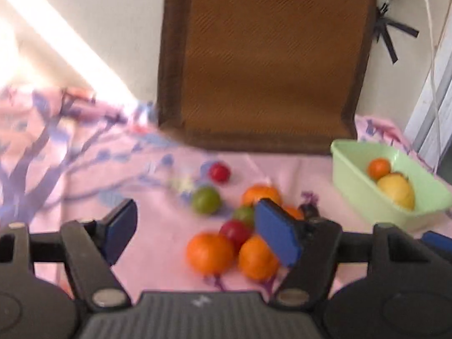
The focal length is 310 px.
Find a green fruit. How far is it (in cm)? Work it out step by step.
Position in the image: (206, 200)
Edges: (200, 186), (212, 215)
Apparent size = sqrt((212 - 200)**2 + (215 - 186)**2) = 31 px
Physical size ~ 3.1 cm
Depth = focal length * physical size / apparent size = 310 * 3.1 / 31 = 31.0 cm
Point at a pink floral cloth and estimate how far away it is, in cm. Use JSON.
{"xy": [35, 204], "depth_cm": 25.4}
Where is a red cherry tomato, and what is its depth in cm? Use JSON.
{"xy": [235, 230], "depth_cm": 25.9}
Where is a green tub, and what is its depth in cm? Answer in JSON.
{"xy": [360, 196], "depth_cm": 35.0}
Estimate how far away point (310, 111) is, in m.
0.548
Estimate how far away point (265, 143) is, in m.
0.477
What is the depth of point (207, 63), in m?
0.467
